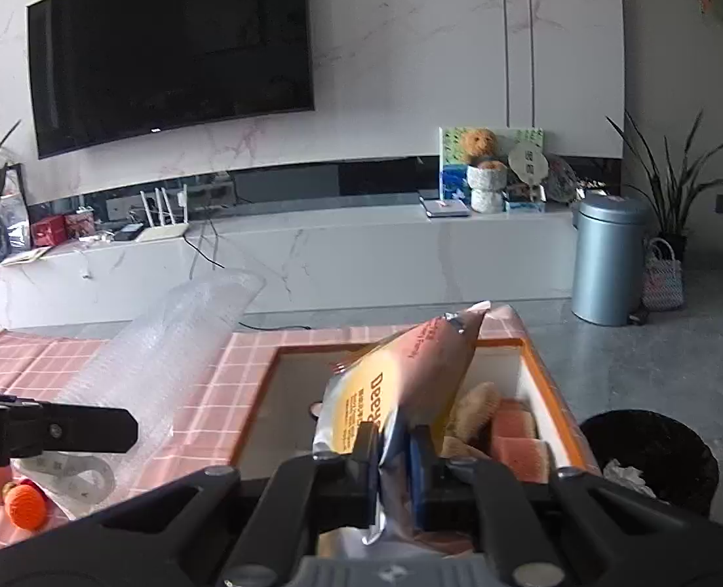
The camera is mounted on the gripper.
What's the camera depth reading for the orange box located at 555,403 (feet)? -> Approx. 1.0ft
How far are the spot at pixel 604,226 and the orange box located at 555,403 from each other (feet)? -> Approx. 4.0ft
What's the camera depth reading for the spot at pixel 604,226 (feet)? -> Approx. 4.4ft
Can you tell how far the spot at pixel 276,36 is from the camera (feet)? -> Approx. 4.9ft
Tell me if the spot at pixel 166,510 is farther away than the spot at pixel 290,186. -> No
How far away does the spot at pixel 14,198 sit from the point where this was shot (feet)? -> Approx. 5.8ft
Quick sanity check: the spot at pixel 221,46 more than 9ft out from the camera? -> No
